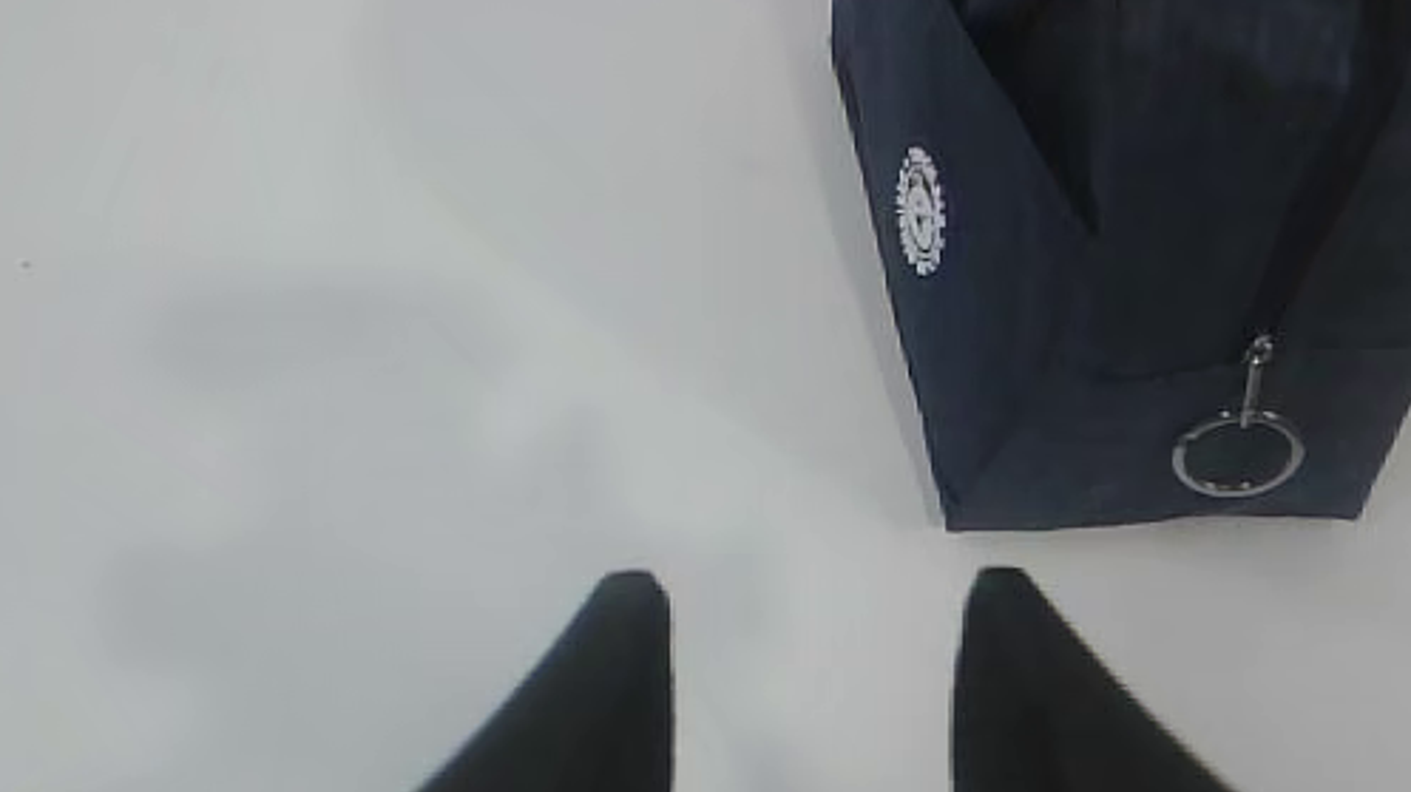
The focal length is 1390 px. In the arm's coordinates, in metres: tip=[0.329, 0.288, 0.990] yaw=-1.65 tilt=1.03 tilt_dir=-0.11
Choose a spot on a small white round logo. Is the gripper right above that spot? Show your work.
Small white round logo: pixel (918, 205)
Where the gripper would land: below the image
Gap right in the image ≈ 0.039 m
Gap up in the image ≈ 0.194 m
Image right, in the arm's axes = (cos(yaw), sin(yaw)) = (cos(-1.65), sin(-1.65)) = (-0.079, -0.997)
Image up, in the arm's axes = (-sin(yaw), cos(yaw)) = (0.997, -0.079)
Move = gap right × image right + gap up × image up = 0.039 × (-0.079, -0.997) + 0.194 × (0.997, -0.079) = (0.190, -0.054) m
Goal = tip + move = (0.329, 0.288) + (0.190, -0.054) = (0.519, 0.234) m
Length of the move = √(0.190² + (-0.054)²) = 0.198 m
Lined up (within 0.02 m)? 0.198 ≥ 0.02, so no
